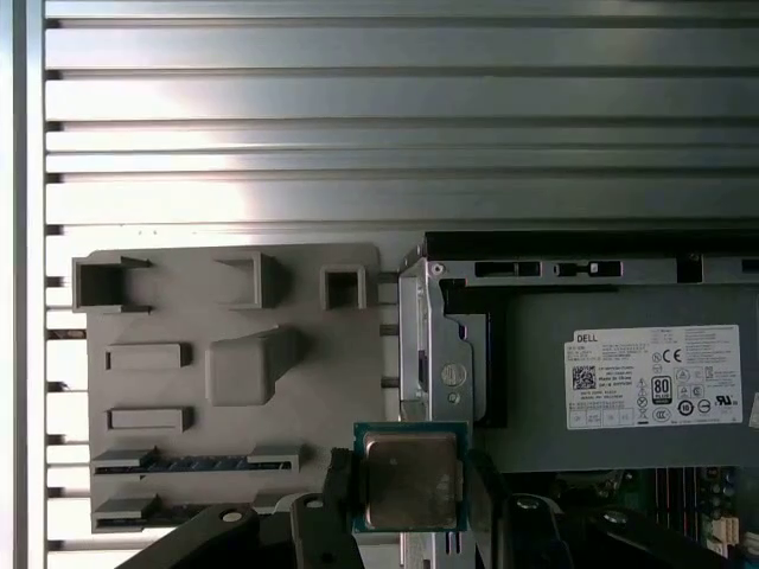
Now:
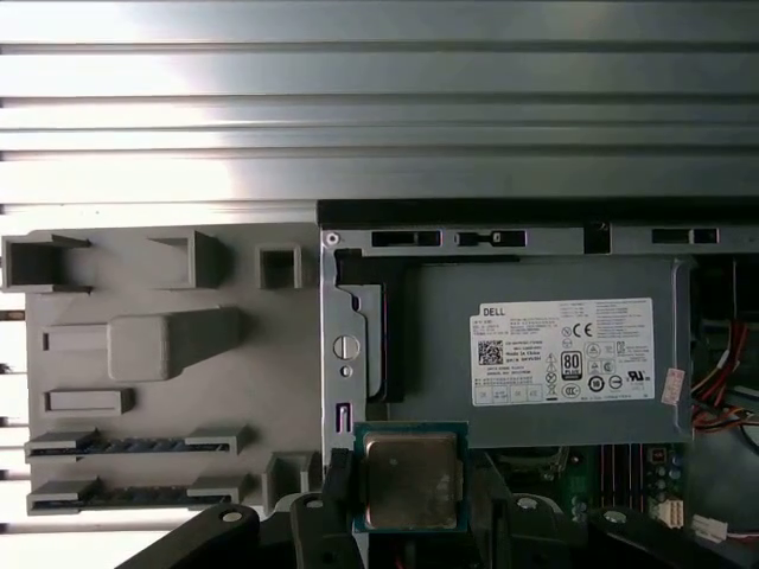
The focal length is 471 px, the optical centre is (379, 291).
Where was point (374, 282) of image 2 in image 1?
[479, 312]
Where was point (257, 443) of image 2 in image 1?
[314, 461]
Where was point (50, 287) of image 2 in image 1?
[119, 308]
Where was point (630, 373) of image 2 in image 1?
[718, 398]
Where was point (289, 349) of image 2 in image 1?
[346, 367]
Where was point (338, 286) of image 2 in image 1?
[446, 315]
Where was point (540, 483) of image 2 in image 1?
[595, 499]
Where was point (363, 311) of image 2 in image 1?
[469, 339]
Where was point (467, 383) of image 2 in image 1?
[562, 407]
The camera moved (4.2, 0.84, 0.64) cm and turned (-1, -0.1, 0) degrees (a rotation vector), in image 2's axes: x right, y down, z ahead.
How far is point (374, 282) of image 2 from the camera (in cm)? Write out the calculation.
Same point in image 1: (479, 312)
Lens distortion: small
Corrected for the turn = (479, 312) rotated by (1, 0.1, 0) degrees = (480, 304)
Disparity in x = 480 - 374 = 106 px
Pixels from centre = 480 - 379 = 101 px
Depth = (focal length · move right - pixels from centre · move ahead) / disparity = (471 · 4.2 - 101 · 0.64) / 106 = (1978.2 - 64.64) / 106 = 1913.56 / 106 = 18.1 cm
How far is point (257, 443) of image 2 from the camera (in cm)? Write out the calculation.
Same point in image 1: (314, 461)
Lens distortion: small
Corrected for the turn = (314, 461) rotated by (1, 0.1, 0) degrees = (315, 452)
Disparity in x = 315 - 257 = 58 px
Pixels from centre = 315 - 379 = -64 px
Depth = (focal length · move right - pixels from centre · move ahead) / disparity = (471 · 4.2 - (-64) · 0.64) / 58 = (1978.2 - (-40.96)) / 58 = 2019.16 / 58 = 34.8 cm
